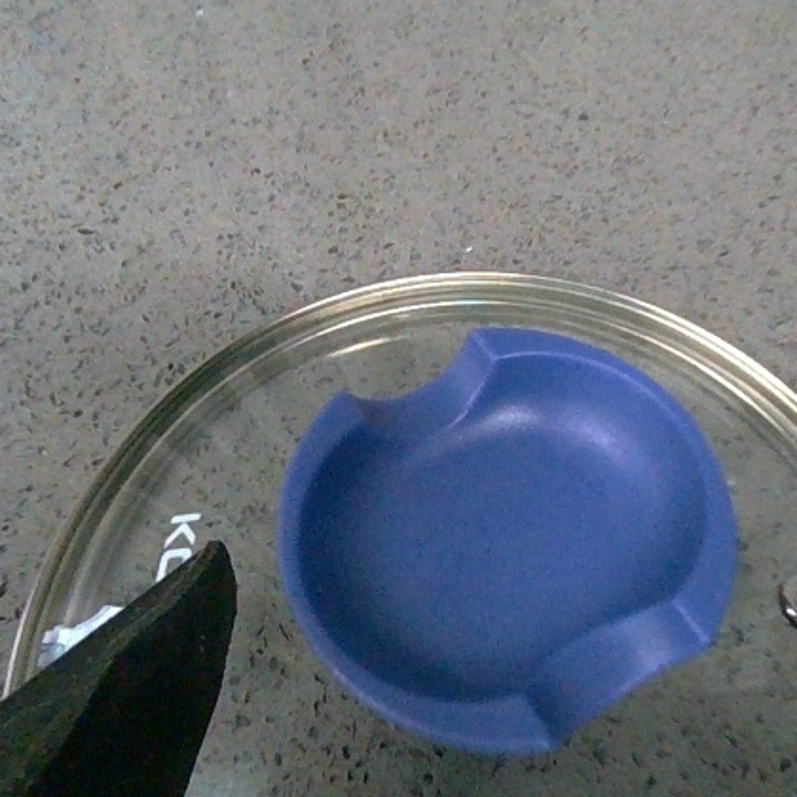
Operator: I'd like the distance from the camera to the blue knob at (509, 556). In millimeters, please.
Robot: The blue knob at (509, 556) sits 101 mm from the camera.
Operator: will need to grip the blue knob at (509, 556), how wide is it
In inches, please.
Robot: In reality, the blue knob at (509, 556) is 2.2 in wide.
